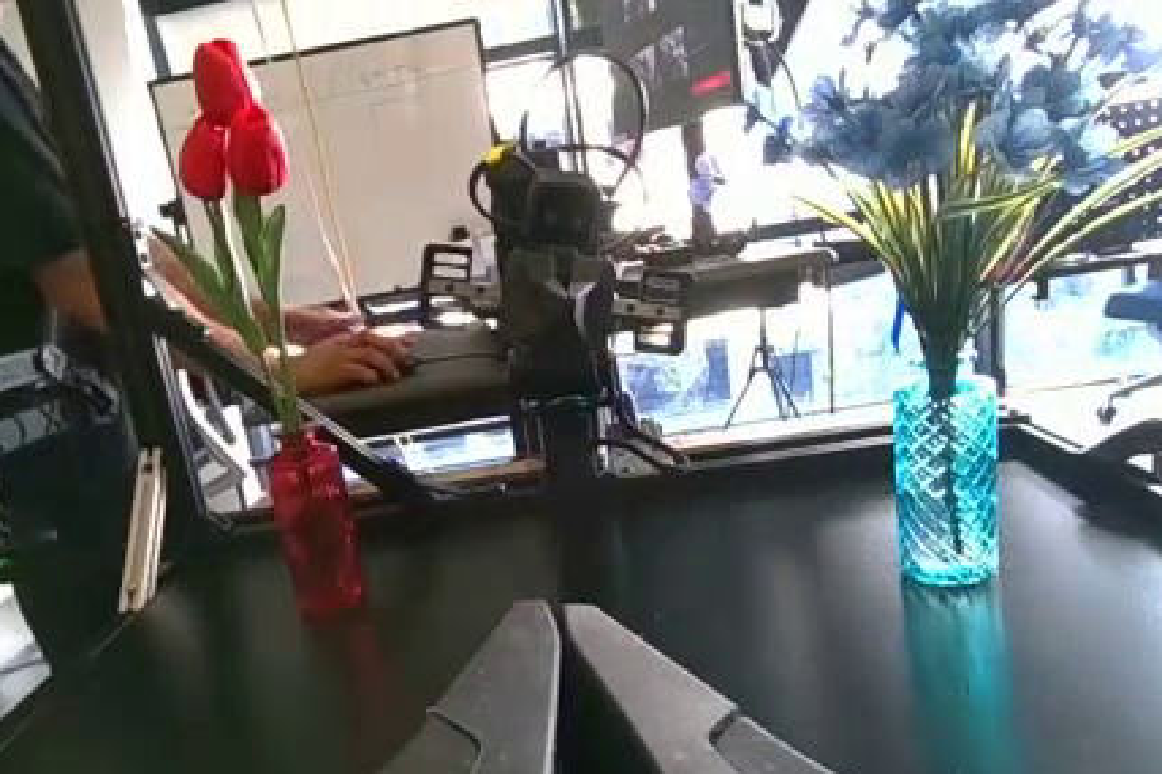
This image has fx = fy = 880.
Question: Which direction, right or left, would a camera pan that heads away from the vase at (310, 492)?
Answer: right

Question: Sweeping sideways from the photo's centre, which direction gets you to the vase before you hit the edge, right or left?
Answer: left

